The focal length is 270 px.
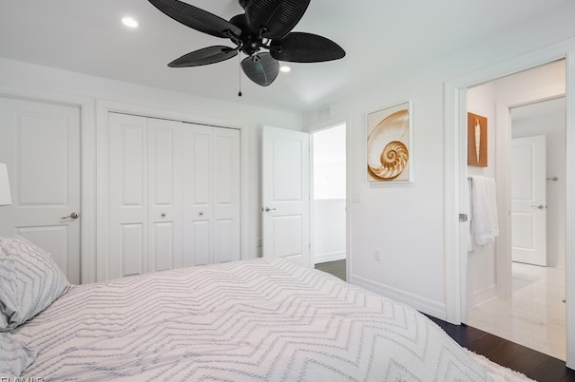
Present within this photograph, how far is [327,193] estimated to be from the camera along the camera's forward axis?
5.66 metres

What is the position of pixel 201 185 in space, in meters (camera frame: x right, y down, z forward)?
(-1.10, -0.07, 3.50)

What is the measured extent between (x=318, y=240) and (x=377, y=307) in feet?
11.8

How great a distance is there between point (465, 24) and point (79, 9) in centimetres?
269

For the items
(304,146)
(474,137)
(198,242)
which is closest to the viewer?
(474,137)

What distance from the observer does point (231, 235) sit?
12.1 feet

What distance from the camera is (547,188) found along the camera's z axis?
449 cm

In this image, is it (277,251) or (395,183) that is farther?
(277,251)

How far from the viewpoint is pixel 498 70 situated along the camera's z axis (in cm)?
216

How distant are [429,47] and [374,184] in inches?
55.9

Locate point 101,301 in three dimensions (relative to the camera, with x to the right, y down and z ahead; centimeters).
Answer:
(-90, 53, 130)

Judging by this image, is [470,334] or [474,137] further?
[474,137]

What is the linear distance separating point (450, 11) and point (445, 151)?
112 centimetres

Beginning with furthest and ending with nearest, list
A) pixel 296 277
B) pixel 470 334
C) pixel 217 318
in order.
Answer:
1. pixel 470 334
2. pixel 296 277
3. pixel 217 318

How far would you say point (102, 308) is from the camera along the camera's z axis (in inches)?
48.1

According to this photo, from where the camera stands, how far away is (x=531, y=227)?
4.50 meters

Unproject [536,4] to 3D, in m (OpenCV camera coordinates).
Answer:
(1.63, -1.22, 1.83)

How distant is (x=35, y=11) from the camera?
5.95 ft

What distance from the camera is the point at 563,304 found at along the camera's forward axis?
2.84m

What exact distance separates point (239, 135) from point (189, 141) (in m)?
0.69

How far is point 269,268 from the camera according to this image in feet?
6.10

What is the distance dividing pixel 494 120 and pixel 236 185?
3213mm
